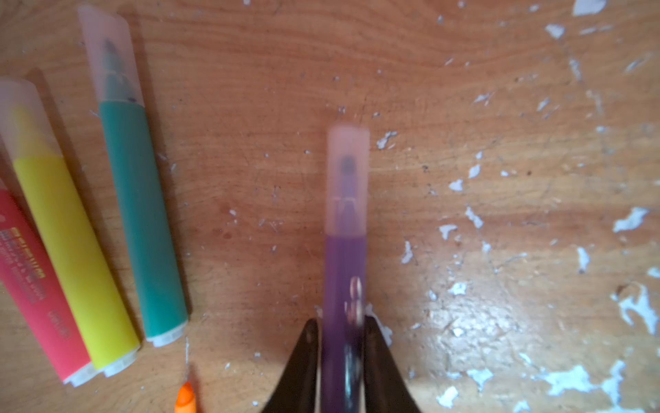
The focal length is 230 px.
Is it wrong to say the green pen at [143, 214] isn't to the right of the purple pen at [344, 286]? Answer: no
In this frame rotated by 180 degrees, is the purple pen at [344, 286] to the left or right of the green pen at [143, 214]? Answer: left
